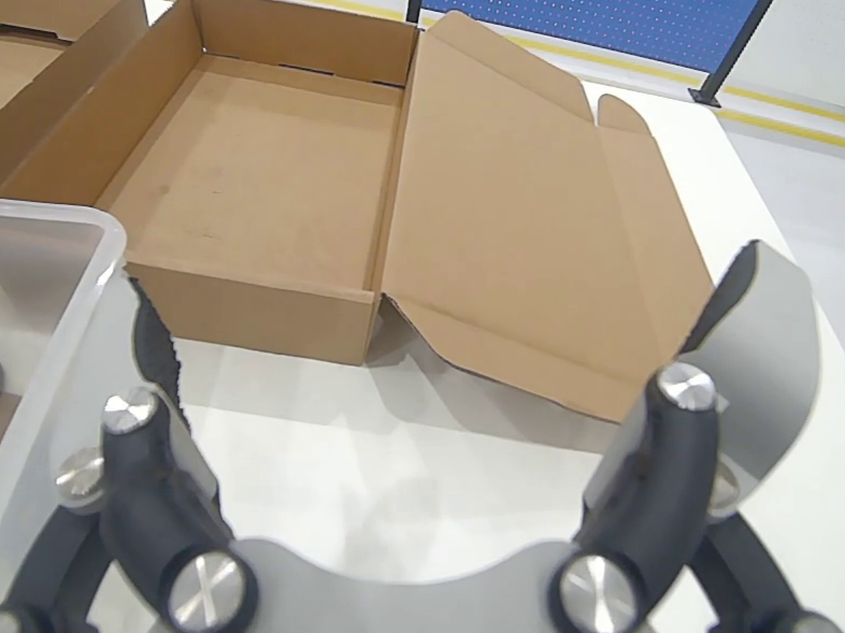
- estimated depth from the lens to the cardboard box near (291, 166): 0.416 m.
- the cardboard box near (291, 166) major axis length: 0.483 m.
